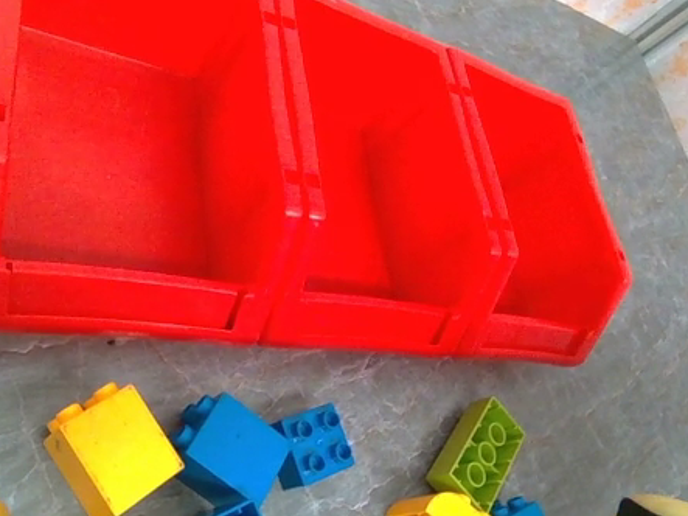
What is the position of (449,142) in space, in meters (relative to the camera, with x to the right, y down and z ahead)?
(0.059, -0.065, 0.354)

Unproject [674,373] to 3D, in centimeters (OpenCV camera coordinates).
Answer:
(28.6, 10.1, 54.0)

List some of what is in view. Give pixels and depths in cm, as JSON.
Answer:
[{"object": "blue block", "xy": [232, 446], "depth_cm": 24.1}, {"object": "yellow cube", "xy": [115, 449], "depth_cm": 21.4}]

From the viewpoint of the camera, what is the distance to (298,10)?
325 millimetres

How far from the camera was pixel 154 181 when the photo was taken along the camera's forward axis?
0.309m

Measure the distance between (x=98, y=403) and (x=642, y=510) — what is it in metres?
0.189

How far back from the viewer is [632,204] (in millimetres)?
631

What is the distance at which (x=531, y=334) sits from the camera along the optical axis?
0.375 m

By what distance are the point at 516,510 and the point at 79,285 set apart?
25.0 centimetres

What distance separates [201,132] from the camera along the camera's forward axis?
0.336 m

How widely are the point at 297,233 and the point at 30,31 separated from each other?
17.9 cm

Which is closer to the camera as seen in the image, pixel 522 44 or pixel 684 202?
pixel 522 44

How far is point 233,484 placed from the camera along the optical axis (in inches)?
9.24

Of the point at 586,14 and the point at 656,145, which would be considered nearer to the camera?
the point at 656,145

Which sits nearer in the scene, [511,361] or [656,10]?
[511,361]

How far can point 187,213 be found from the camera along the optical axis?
31.3cm

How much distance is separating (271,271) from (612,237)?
24.9 centimetres

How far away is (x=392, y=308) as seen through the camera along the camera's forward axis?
0.306m
